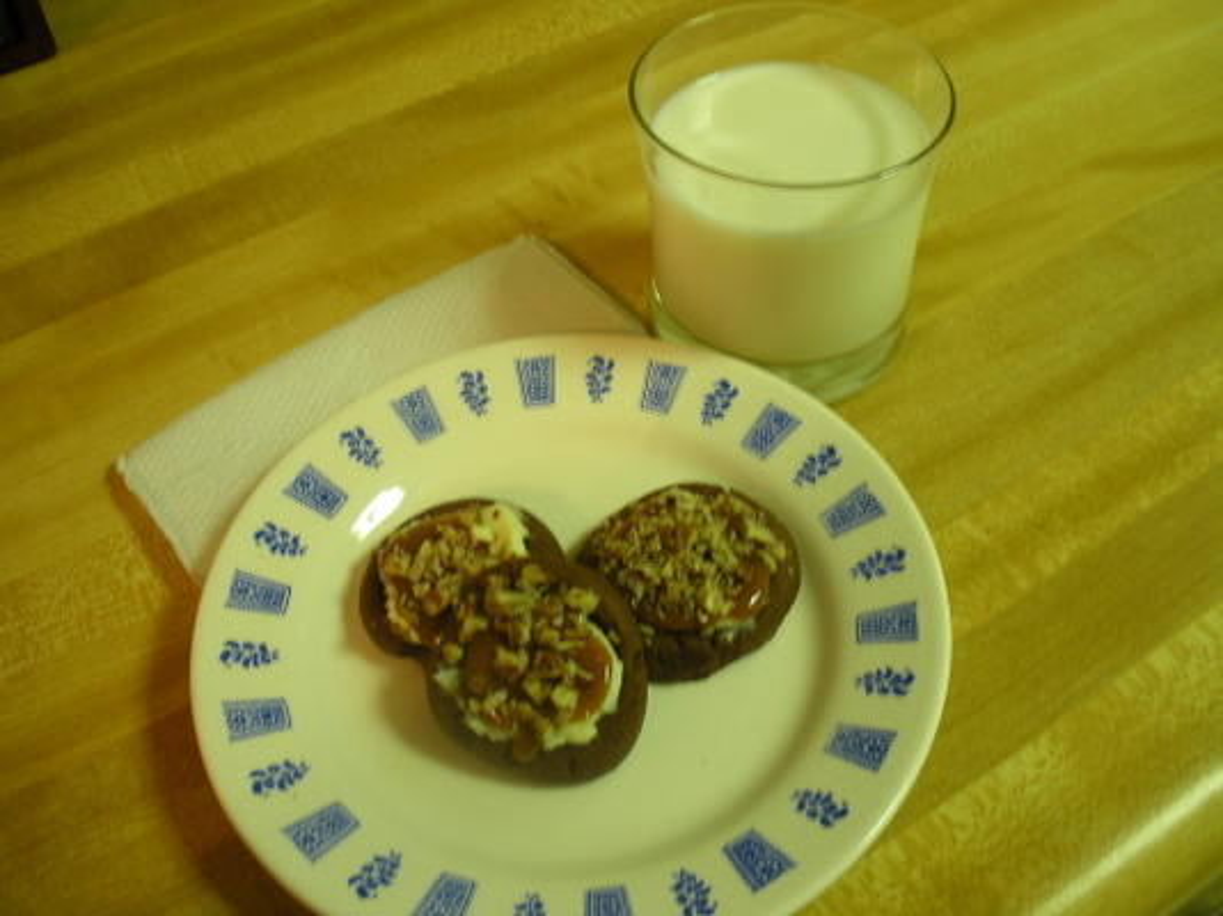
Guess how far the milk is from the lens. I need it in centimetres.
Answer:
41.5 cm.
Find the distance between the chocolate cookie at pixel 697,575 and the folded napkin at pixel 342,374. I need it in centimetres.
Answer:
12.6 cm.
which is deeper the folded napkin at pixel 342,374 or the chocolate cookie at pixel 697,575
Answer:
The folded napkin.
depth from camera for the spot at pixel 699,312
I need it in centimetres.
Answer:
45.0 cm.
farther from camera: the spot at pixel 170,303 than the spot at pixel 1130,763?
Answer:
Yep.
